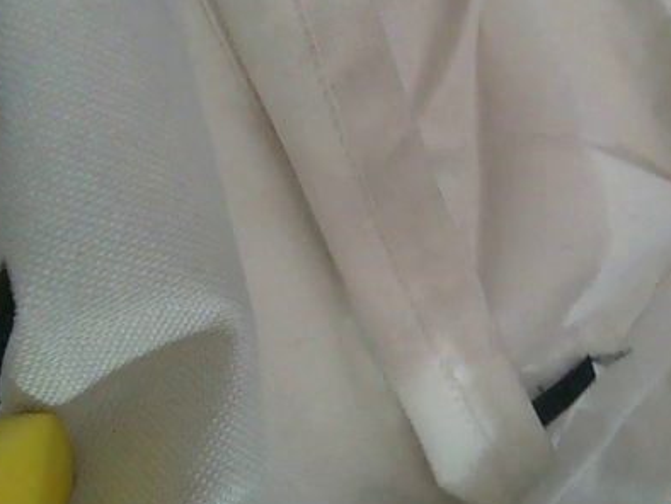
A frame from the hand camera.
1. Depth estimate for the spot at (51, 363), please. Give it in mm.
Somewhere near 102 millimeters.
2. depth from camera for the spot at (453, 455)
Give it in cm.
22.8 centimeters or so.
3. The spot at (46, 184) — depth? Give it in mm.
Maybe 105 millimeters.
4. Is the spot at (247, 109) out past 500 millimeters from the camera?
No
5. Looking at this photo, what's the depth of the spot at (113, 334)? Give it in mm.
106 millimeters, roughly.
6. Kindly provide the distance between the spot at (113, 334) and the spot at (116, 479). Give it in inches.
That's roughly 0.8 inches.
